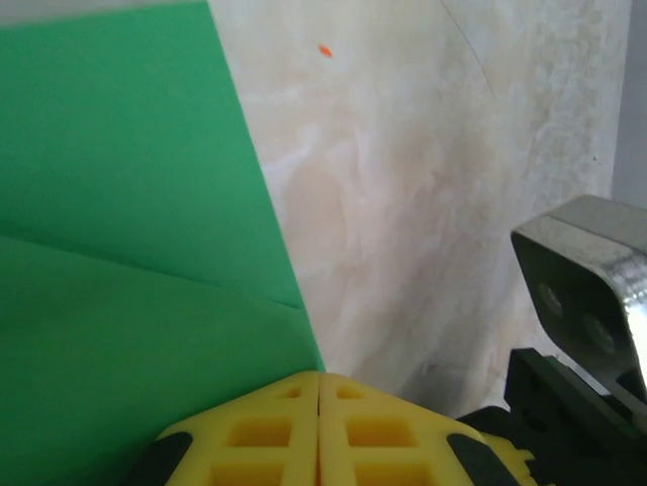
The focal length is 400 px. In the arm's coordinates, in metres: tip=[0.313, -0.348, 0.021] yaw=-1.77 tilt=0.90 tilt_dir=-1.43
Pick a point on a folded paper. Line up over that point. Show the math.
Folded paper: pixel (121, 253)
Spot straight below the gripper: (302, 383)
Error right in the picture ≈ -0.039 m
Error up in the picture ≈ 0.039 m
Picture right, in the arm's axes = (cos(yaw), sin(yaw)) = (cos(-1.77), sin(-1.77)) = (-0.198, -0.980)
Picture up, in the arm's axes = (-sin(yaw), cos(yaw)) = (0.980, -0.198)
Move = error right × picture right + error up × picture up = -0.039 × (-0.198, -0.980) + 0.039 × (0.980, -0.198) = (0.046, 0.030) m
New position = tip + move = (0.313, -0.348) + (0.046, 0.030) = (0.359, -0.318) m
Length of the move = √(0.046² + 0.030²) = 0.055 m
Lined up before the move (within 0.02 m)? 0.055 ≥ 0.02, so no
